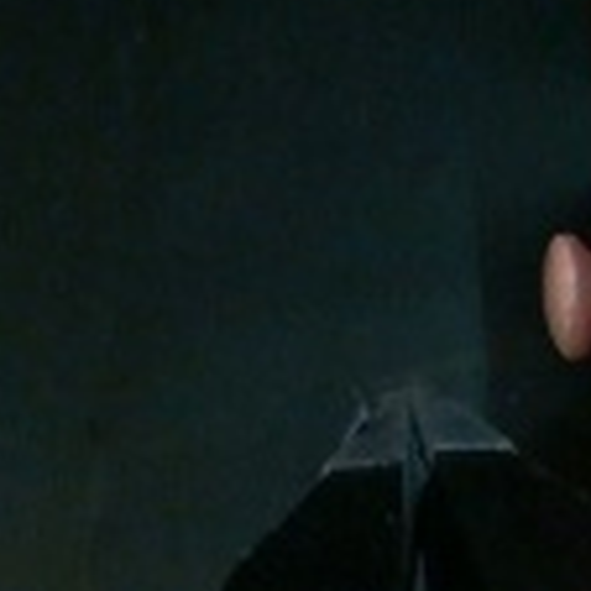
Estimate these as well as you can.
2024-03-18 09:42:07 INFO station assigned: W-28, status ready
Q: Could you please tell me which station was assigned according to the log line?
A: The assigned station was W-28.
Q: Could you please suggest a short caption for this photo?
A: Gripper tips in a dim scene
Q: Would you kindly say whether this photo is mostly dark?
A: Yes, most of the photo is very dark.
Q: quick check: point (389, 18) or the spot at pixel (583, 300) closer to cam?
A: the spot at pixel (583, 300)
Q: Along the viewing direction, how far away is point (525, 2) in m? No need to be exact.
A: about 0.31 m
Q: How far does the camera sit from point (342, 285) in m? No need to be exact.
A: about 0.29 m
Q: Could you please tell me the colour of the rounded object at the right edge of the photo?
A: Pinkish brown
